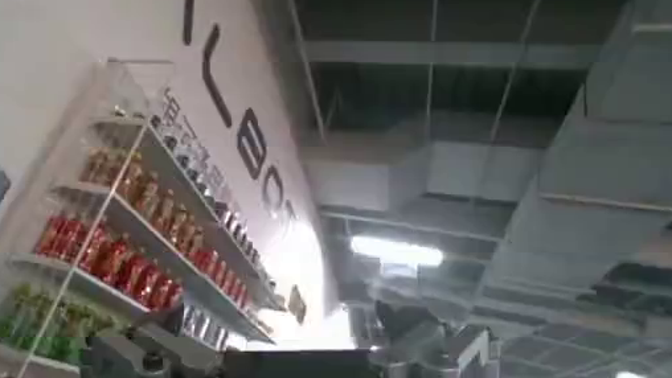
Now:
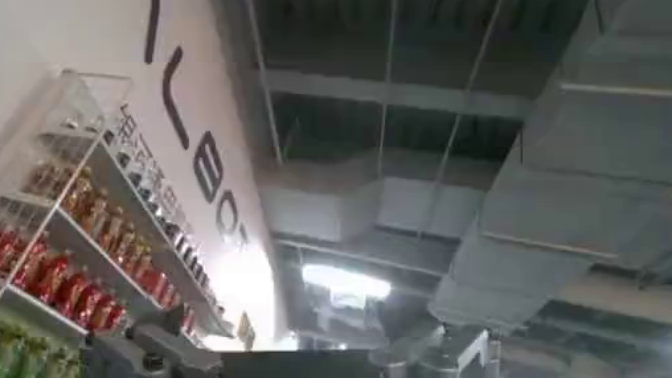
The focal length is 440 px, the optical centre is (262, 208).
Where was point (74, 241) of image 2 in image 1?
[131, 224]
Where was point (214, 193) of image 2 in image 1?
[259, 169]
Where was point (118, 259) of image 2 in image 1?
[172, 240]
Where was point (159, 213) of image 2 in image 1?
[207, 193]
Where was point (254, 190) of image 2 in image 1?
[299, 164]
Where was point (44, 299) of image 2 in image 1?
[107, 280]
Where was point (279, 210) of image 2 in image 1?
[325, 183]
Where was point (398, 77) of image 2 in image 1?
[445, 35]
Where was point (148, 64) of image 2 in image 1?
[187, 45]
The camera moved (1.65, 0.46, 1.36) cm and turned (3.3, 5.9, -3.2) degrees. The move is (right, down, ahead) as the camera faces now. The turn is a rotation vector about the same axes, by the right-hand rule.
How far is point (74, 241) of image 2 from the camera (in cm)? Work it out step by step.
Same point in image 1: (131, 224)
Lens distortion: small
Without the rotation = (131, 224) rotated by (-3.3, -5.9, 3.2) degrees = (78, 242)
Disparity in x = 78 − 74 = 4 px, too small to triangulate
Estimated depth ≈ 205.1 cm
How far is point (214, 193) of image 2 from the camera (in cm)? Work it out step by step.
Same point in image 1: (259, 169)
Lens distortion: small
Without the rotation = (259, 169) rotated by (-3.3, -5.9, 3.2) degrees = (215, 193)
Disparity in x = 215 − 214 = 1 px, too small to triangulate
Estimated depth ≈ 485.4 cm
